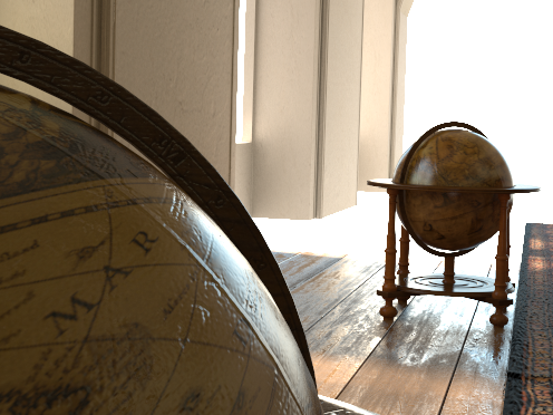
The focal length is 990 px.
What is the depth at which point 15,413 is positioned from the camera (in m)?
0.57

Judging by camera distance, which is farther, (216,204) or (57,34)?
(57,34)

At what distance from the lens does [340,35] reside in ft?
52.7

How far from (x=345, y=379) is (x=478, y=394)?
2.36 ft

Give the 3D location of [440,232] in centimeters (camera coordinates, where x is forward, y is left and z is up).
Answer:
(706, -118, -18)

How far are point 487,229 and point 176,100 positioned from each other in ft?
10.7

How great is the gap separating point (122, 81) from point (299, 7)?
7.38 meters

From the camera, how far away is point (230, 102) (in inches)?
413

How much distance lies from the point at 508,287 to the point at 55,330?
22.6 feet

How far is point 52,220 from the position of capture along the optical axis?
67 centimetres

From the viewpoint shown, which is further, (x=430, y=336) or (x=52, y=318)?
(x=430, y=336)

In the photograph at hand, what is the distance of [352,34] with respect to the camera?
17.1m

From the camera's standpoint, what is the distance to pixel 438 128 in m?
7.23

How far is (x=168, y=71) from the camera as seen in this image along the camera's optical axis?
8720mm

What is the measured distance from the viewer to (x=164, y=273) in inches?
27.9

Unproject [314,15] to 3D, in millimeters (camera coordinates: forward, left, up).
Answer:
(14627, -572, 2856)

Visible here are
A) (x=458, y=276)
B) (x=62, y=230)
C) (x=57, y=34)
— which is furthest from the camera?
(x=458, y=276)

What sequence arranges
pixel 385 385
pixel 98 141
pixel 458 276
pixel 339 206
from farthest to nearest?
1. pixel 339 206
2. pixel 458 276
3. pixel 385 385
4. pixel 98 141

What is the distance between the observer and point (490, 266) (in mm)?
10222

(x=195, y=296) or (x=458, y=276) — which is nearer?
(x=195, y=296)

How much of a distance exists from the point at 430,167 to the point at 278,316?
6236 mm

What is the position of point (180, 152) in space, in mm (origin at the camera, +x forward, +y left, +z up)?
(1016, 99, 57)

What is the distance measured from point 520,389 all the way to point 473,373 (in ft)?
1.53
